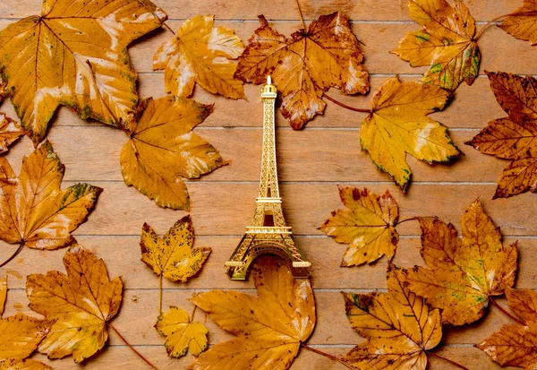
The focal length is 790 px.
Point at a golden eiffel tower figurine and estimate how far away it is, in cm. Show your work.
Position in the image: (267, 209)
Endpoints: (245, 279), (268, 76)
Span in the image = √((268 - 245)² + (279 - 76)²) = 204 px
Real span ≈ 15.9 cm
Depth = focal length · real span / span in the image = 790 · 15.9 / 204 = 61.6 cm
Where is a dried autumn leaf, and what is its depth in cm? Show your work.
Position in the image: (305, 64)
Endpoints: (237, 69), (361, 62)
Span in the image = √((361 - 237)² + (69 - 62)²) = 124 px
Real span ≈ 9.9 cm
Depth = focal length · real span / span in the image = 790 · 9.9 / 124 = 63.1 cm
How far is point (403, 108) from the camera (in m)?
0.624
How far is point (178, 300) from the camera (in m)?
0.621
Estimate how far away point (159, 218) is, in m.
0.626
